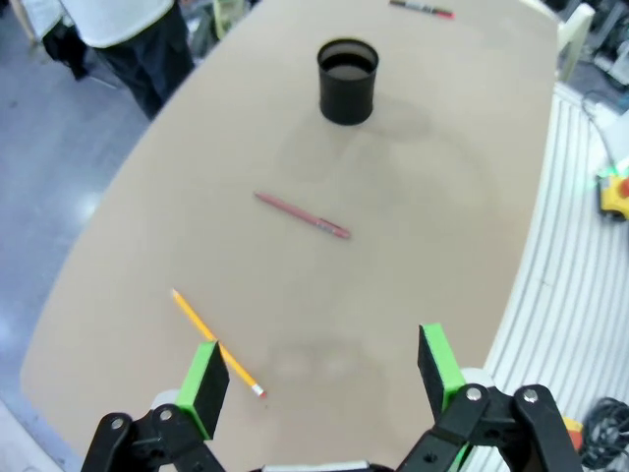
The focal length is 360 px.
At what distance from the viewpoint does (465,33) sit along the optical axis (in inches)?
22.22

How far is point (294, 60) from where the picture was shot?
1.812 ft

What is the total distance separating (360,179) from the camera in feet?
1.579

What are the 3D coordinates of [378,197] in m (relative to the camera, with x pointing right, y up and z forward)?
(0.082, 0.064, 0.473)

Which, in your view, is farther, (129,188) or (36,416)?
(36,416)

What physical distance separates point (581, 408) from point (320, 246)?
57.4 cm

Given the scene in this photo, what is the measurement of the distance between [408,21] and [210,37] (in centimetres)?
142.1

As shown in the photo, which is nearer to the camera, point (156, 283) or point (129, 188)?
point (156, 283)

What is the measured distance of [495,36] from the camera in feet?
1.847

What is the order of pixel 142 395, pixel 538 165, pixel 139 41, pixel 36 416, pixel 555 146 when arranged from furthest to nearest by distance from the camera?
pixel 36 416 → pixel 139 41 → pixel 555 146 → pixel 538 165 → pixel 142 395

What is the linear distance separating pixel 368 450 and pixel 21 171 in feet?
8.095

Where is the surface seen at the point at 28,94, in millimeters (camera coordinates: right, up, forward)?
(-2194, 1137, 1883)

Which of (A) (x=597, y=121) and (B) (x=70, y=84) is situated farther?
(B) (x=70, y=84)

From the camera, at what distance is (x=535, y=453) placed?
0.225 ft

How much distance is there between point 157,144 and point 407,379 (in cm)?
50.2

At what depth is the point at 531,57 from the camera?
0.546 m

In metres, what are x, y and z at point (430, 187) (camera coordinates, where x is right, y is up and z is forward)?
(0.157, 0.080, 0.474)

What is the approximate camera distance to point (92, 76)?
183.2cm

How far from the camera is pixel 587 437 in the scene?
44.8 cm

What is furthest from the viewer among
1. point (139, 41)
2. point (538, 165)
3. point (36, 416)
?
point (36, 416)

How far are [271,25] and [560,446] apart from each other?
0.715 metres

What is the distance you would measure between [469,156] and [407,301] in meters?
0.236

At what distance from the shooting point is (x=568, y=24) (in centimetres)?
72.0
